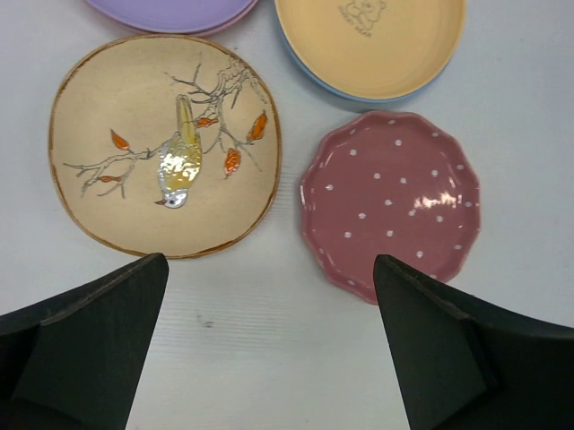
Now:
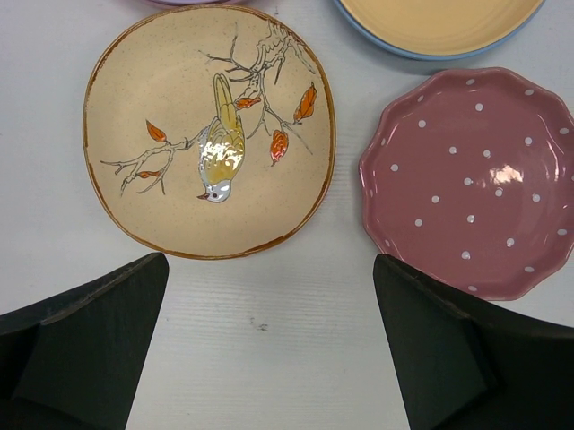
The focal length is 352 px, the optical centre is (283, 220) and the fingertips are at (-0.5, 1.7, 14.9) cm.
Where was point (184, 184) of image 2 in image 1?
[143, 190]
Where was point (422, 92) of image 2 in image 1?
[354, 127]
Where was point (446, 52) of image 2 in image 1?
[374, 96]
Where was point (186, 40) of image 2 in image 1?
[155, 63]
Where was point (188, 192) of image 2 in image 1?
[147, 197]
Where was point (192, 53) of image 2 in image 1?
[159, 74]
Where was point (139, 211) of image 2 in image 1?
[99, 212]
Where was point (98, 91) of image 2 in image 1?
[66, 99]
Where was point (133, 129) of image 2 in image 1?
[97, 136]
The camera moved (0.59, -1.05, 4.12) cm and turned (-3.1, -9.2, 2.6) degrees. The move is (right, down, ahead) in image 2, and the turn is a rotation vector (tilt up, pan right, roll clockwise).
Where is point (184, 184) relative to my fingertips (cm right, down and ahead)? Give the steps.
Match in image 1: (143, 190)
Lens distortion: small
Without the rotation = (143, 190) rotated by (3.1, 9.2, -2.6) degrees = (203, 177)
Parallax in x = 203 − 184 = 19 px
Pixels from centre = 203 − 283 = -80 px
Depth = (focal length × move right − pixels from centre × move ahead) ÷ parallax = (352 × 0.59 − (-80) × 4.12) ÷ 19 = (207.68 − (-329.6)) ÷ 19 = 537.28 ÷ 19 = 28.3 cm
Right of the camera = (x − centre x) × depth ÷ focal length = (184 − 283) × 28.3 ÷ 352 = -8.0 cm
Down from the camera = (y − centre y) × depth ÷ focal length = (184 − 220) × 28.3 ÷ 352 = -2.9 cm
From the fingertips = (right, down, depth) − fingertips = (-8.0, -2.9, 28.3) − (-0.5, 1.7, 14.9) = (-7.5, -4.6, 13.4) cm
Between the fingers? no
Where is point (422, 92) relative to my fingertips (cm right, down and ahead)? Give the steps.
Match in image 1: (354, 127)
Lens distortion: small, but the point shifts too little to triangulate reliably
Estimated depth ≈ 28.5 cm
Right of the camera ≈ 11.4 cm
Down from the camera ≈ -10.5 cm
From the fingertips = (right, down, depth) − fingertips = (11.4, -10.5, 28.5) − (-0.5, 1.7, 14.9) = (11.9, -12.2, 13.6) cm
Between the fingers? no
